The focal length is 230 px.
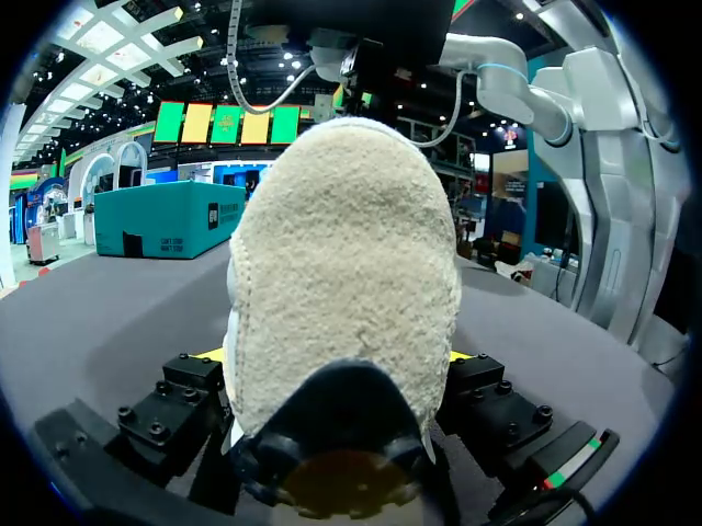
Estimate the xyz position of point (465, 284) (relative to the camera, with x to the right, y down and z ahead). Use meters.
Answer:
(0.201, 0.038, 0.339)

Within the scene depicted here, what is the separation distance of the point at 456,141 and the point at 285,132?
378.5 cm

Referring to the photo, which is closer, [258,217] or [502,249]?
[258,217]

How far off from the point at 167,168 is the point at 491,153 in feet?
23.144

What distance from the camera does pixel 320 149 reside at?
2.45 inches

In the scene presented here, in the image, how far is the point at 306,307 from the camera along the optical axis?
0.185 ft

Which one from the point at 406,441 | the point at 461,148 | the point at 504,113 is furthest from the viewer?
the point at 461,148

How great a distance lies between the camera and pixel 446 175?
2444 mm

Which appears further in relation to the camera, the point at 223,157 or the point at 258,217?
the point at 223,157

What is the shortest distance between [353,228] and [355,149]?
0.95 inches

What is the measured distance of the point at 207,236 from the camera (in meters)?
0.416

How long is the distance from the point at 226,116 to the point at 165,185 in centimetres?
551.9

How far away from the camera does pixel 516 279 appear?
1.625 meters

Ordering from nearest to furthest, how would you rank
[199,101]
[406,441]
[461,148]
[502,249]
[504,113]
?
[406,441] → [504,113] → [461,148] → [502,249] → [199,101]

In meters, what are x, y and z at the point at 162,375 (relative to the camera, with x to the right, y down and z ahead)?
(-0.117, 0.075, 0.104)

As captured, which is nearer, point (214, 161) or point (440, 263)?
point (440, 263)

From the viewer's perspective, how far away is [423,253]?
2.45 inches

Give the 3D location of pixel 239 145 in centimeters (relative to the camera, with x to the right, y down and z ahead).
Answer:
(-230.8, -261.4, 440.2)

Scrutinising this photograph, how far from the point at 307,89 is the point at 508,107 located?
5755mm

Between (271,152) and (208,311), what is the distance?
5282 millimetres

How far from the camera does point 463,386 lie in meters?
0.067

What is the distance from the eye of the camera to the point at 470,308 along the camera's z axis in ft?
0.809

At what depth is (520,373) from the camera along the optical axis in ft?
0.411
